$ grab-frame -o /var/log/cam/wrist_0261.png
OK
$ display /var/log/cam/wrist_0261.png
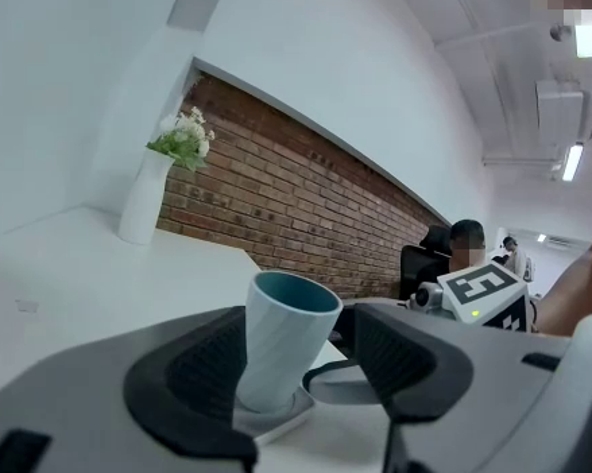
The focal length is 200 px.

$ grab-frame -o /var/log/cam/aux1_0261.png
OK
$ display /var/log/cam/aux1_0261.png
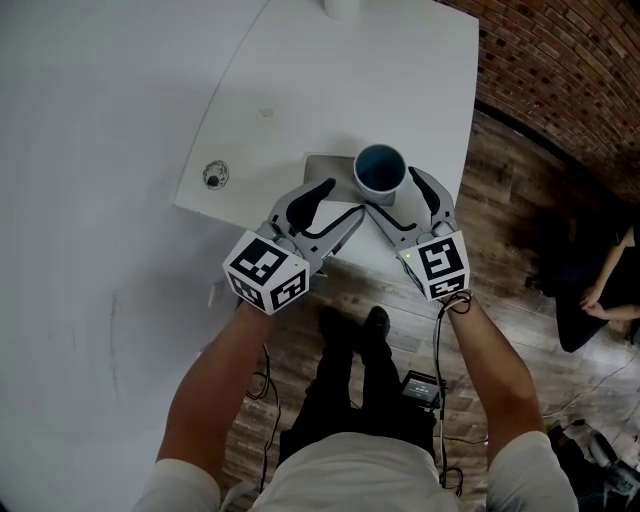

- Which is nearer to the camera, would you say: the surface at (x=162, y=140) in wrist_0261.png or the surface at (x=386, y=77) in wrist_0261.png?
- The surface at (x=162, y=140) in wrist_0261.png, I think.
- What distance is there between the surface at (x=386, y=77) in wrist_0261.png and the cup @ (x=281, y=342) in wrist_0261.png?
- 1535mm or so.
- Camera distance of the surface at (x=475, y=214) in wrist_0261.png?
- Looks like 2510mm.
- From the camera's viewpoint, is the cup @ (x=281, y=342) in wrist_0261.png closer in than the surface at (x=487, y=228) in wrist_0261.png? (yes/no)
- Yes.
